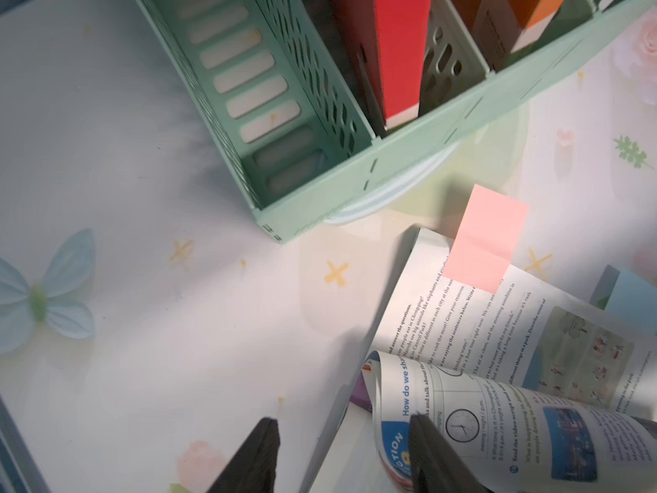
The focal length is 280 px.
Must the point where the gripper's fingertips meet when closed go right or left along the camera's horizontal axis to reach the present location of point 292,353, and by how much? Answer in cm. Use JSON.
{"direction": "left", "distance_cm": 3.7}

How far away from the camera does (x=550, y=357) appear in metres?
0.232

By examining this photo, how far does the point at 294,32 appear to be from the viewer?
0.207 metres

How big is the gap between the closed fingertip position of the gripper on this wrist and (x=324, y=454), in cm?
18.5

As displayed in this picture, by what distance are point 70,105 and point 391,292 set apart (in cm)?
32.8

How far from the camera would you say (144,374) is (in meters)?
0.247

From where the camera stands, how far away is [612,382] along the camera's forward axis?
228 mm

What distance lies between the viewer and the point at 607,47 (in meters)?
0.254

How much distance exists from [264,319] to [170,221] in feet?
0.382

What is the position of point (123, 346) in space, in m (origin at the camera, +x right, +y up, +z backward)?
(-0.175, -0.081, -0.249)

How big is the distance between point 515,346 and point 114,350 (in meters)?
0.351

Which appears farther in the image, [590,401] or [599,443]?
[590,401]

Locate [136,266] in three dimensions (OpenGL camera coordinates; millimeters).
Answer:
(-167, -16, -254)

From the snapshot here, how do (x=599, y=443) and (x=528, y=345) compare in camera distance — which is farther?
(x=528, y=345)

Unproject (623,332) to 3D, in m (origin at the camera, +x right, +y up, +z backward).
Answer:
(0.270, -0.074, -0.231)

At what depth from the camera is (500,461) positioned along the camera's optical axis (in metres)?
0.167

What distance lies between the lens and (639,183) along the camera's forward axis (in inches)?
9.59

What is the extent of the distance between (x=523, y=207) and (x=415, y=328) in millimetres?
145

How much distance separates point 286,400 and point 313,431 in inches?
1.35

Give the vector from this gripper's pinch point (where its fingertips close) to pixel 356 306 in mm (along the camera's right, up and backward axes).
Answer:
(19, 2, -150)

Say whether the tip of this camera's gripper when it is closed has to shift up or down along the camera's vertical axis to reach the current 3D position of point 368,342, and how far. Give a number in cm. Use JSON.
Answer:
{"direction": "down", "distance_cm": 2.8}

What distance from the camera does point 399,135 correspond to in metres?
0.158

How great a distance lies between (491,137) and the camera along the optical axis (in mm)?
251

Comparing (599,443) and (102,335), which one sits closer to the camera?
(599,443)

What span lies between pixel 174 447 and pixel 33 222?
0.221 metres
